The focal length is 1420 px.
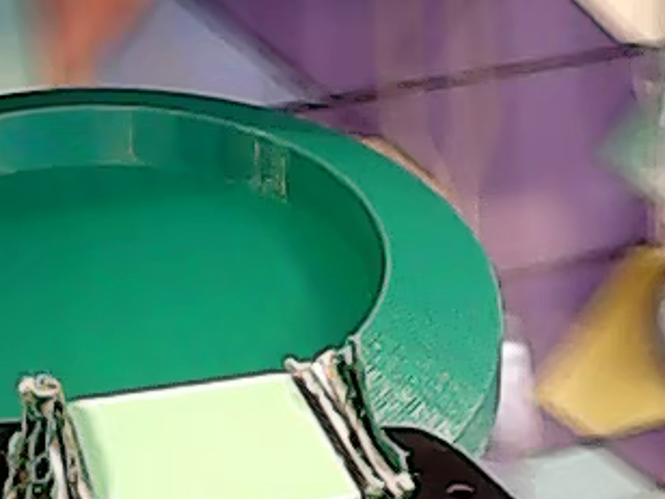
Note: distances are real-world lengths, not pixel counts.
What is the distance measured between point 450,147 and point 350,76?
0.120ft

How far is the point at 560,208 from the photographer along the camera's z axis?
16.00 inches

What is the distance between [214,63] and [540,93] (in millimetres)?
94

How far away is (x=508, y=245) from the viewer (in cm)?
40.5

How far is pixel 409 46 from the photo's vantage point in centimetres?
37.2

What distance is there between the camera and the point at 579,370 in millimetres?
429

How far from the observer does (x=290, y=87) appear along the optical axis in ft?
1.203

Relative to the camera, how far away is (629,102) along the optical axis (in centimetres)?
40.2

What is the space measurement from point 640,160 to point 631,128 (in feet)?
0.035

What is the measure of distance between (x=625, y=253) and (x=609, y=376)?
4.0 centimetres

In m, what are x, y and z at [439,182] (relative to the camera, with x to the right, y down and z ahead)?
(0.029, -0.018, 0.389)

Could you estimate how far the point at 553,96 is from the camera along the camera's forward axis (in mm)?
393

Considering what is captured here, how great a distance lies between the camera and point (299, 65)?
1.198ft

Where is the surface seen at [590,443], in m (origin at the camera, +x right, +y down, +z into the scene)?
(0.080, 0.060, 0.440)

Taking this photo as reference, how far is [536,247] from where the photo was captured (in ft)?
1.339

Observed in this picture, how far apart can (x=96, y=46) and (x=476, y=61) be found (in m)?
0.103

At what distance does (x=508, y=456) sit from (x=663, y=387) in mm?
54

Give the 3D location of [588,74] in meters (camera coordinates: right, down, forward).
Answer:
(0.071, -0.048, 0.394)
